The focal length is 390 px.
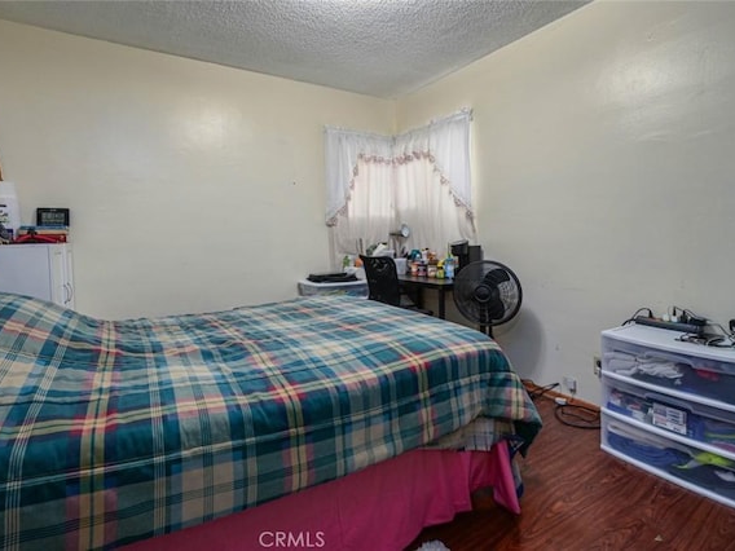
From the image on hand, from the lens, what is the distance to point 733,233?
1908 millimetres

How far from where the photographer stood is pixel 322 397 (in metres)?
1.18

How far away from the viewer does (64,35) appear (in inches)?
99.7

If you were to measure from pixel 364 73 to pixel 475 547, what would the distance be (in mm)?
3271

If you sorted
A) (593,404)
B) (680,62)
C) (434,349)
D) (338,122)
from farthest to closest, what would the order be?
(338,122) > (593,404) > (680,62) > (434,349)

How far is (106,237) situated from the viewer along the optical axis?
270cm

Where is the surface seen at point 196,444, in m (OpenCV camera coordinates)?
(-0.43, 0.42, 0.97)

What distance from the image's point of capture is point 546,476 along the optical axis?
186 cm

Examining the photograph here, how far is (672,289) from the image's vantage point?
213 centimetres

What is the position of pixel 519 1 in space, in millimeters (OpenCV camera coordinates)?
(896, -1617, 2362)

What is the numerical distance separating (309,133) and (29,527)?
10.6ft

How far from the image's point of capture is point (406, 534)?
141 centimetres

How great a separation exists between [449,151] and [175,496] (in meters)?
3.07

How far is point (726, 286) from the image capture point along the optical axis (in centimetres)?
194

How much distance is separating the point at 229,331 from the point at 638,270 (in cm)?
222

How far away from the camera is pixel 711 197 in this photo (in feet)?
6.47

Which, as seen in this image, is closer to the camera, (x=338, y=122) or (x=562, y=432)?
(x=562, y=432)

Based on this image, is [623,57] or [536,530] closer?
[536,530]

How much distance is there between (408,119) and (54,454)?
12.2ft

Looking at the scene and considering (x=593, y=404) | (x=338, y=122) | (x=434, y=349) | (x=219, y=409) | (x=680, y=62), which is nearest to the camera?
(x=219, y=409)

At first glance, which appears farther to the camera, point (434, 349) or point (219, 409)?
point (434, 349)

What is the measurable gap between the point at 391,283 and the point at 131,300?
6.31 ft

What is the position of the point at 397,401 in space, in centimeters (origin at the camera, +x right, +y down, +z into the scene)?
(10, 42, 131)
